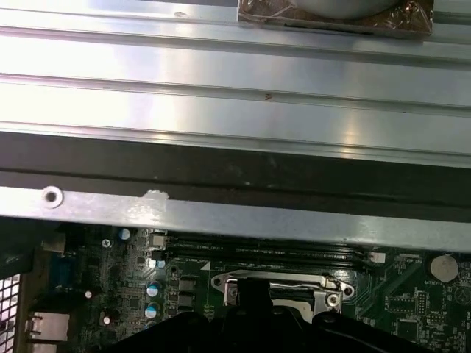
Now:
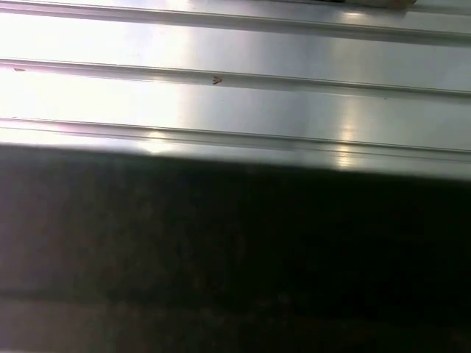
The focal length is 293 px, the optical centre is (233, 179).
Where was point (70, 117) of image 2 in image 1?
[150, 125]
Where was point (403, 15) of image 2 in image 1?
[420, 45]
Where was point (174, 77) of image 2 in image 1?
[234, 93]
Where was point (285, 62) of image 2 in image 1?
[325, 82]
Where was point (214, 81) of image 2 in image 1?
[266, 97]
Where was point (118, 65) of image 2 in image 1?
[189, 84]
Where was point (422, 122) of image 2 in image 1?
[434, 131]
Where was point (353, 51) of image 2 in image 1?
[379, 73]
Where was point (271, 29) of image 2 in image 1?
[313, 55]
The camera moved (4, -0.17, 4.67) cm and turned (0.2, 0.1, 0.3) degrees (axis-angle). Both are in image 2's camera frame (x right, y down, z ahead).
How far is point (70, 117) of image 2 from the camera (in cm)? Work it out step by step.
Same point in image 1: (150, 125)
Lens distortion: small
Corrected for the turn = (150, 125) rotated by (-0.2, -0.1, -0.3) degrees = (149, 126)
Shift in x = 149 − 70 = 79 px
Pixels from centre = 149 − 233 = -84 px
Depth = (focal length × move right − pixels from centre × move ahead) ÷ shift = (293 × 4 − (-84) × 4.67) ÷ 79 = (1172 − (-392.28)) ÷ 79 = 1564.28 ÷ 79 = 19.8 cm
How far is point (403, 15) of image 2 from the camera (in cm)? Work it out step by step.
Same point in image 1: (420, 45)
Lens distortion: small
Corrected for the turn = (420, 45) rotated by (-0.2, -0.1, -0.3) degrees = (418, 45)
Shift in y = 45 − 15 = 30 px
Pixels from centre = 45 − 179 = -134 px
Depth = (focal length × move down − pixels from centre × move ahead) ÷ shift = (293 × (-0.17) − (-134) × 4.67) ÷ 30 = (-49.81 − (-625.78)) ÷ 30 = 575.97 ÷ 30 = 19.2 cm
